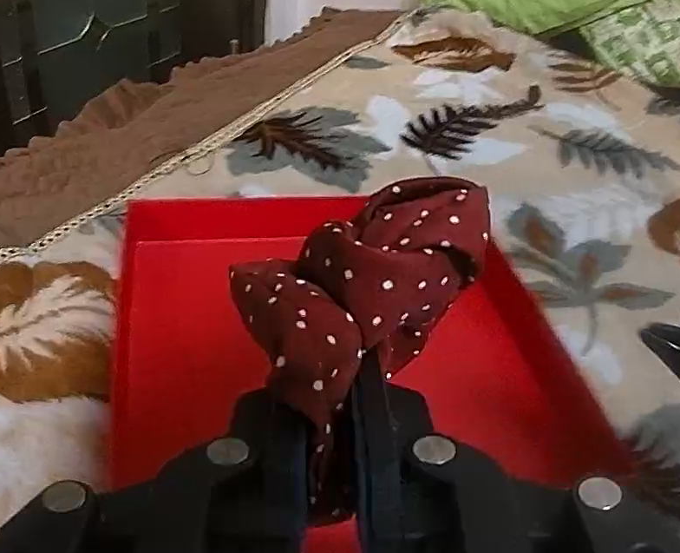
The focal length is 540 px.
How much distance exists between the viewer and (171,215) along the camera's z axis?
13.14 inches

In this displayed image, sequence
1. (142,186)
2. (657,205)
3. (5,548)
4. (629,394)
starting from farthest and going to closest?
(657,205) > (142,186) > (629,394) > (5,548)

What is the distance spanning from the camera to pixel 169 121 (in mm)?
445

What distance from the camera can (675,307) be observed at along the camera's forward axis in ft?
1.213

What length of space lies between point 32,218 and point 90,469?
0.711 ft

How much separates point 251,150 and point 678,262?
15.58 inches

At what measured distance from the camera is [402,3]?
3.103 ft

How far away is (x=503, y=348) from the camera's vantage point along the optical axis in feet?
1.044

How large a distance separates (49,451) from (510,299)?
277 millimetres

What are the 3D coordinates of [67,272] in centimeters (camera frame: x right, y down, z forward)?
(-16.4, 0.1, 29.2)

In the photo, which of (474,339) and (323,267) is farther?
(474,339)

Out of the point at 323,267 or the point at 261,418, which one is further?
the point at 323,267

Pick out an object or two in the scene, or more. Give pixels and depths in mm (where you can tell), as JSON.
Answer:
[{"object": "maroon polka-dot scrunchie", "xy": [371, 277]}, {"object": "leaf-patterned bedspread", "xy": [597, 164], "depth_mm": 484}, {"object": "open red box", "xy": [180, 320], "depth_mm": 301}]

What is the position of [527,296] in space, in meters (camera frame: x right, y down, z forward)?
(0.114, 0.014, 0.312)

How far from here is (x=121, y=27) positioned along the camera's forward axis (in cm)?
75.2

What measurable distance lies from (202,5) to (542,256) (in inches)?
31.55

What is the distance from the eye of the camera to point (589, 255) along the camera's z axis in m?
0.409

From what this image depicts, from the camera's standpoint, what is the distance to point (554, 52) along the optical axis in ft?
1.986
